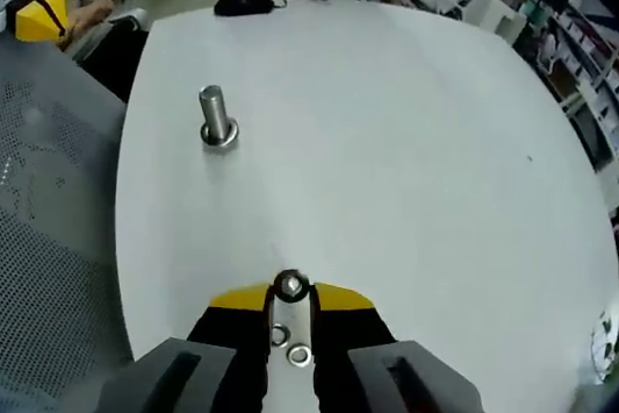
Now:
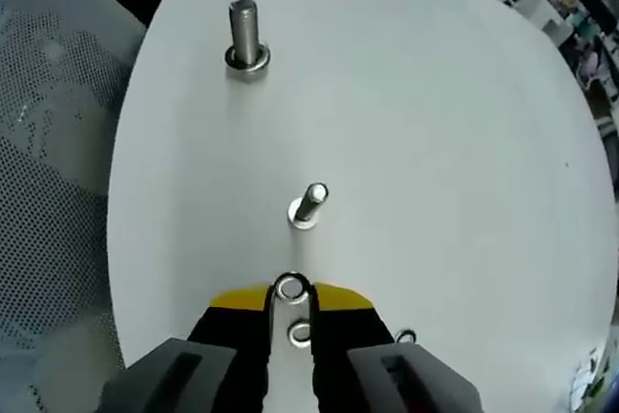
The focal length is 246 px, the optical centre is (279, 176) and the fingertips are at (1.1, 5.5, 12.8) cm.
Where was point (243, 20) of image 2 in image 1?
[212, 105]
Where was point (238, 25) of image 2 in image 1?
[209, 109]
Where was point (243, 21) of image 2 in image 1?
[212, 106]
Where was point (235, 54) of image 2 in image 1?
[208, 131]
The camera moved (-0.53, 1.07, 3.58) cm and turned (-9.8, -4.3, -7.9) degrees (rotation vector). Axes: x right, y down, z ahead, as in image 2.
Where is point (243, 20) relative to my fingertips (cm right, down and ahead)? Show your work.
Match in image 1: (212, 105)
Lens distortion: too large to triangulate
Depth by eye ≈ 14.0 cm
Right of the camera ≈ -2.4 cm
Down from the camera ≈ -10.5 cm
Offset = (right, down, depth) - fingertips = (-2.4, -10.5, 14.0) - (1.1, 5.5, 12.8) = (-3.5, -16.0, 1.2) cm
Between the fingers? no
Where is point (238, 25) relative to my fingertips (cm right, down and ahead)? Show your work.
Match in image 1: (209, 109)
Lens distortion: too large to triangulate
Depth by eye ≈ 14.4 cm
Right of the camera ≈ -2.8 cm
Down from the camera ≈ -10.4 cm
Offset = (right, down, depth) - fingertips = (-2.8, -10.4, 14.4) - (1.1, 5.5, 12.8) = (-3.9, -15.9, 1.6) cm
Between the fingers? no
